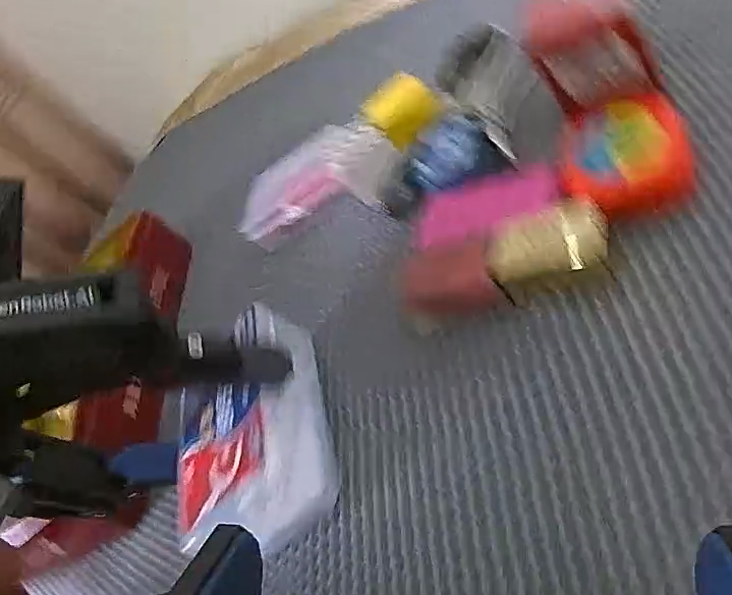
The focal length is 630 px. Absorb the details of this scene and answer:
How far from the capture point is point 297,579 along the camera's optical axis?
22.4 cm

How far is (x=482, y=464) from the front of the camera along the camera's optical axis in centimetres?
19.8

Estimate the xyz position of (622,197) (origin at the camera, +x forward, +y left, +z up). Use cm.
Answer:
(20.8, -9.0, 3.7)

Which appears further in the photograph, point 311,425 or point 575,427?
point 311,425

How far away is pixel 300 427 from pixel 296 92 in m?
0.36

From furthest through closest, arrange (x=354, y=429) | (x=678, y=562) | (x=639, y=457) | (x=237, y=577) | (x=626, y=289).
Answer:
(x=354, y=429) > (x=626, y=289) > (x=639, y=457) > (x=678, y=562) > (x=237, y=577)

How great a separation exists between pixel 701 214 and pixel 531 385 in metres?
0.09

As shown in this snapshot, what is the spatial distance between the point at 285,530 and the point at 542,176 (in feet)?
0.56

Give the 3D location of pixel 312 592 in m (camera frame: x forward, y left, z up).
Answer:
(0.216, 0.023, -0.109)

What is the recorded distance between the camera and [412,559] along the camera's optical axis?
0.639 ft

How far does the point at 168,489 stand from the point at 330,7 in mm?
521

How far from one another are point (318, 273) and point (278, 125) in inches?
8.69

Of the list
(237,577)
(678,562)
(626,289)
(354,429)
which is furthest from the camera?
(354,429)

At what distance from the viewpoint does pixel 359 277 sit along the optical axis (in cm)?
30.1

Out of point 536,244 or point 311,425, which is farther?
point 311,425

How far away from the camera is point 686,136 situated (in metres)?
0.21

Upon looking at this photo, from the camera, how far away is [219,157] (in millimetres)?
565

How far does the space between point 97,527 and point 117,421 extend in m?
0.08

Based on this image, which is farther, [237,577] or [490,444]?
[490,444]

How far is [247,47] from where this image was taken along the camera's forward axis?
2.495 ft

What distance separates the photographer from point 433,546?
192mm

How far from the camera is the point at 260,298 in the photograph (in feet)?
1.17

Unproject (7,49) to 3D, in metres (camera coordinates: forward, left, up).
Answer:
(0.899, 0.635, 0.438)
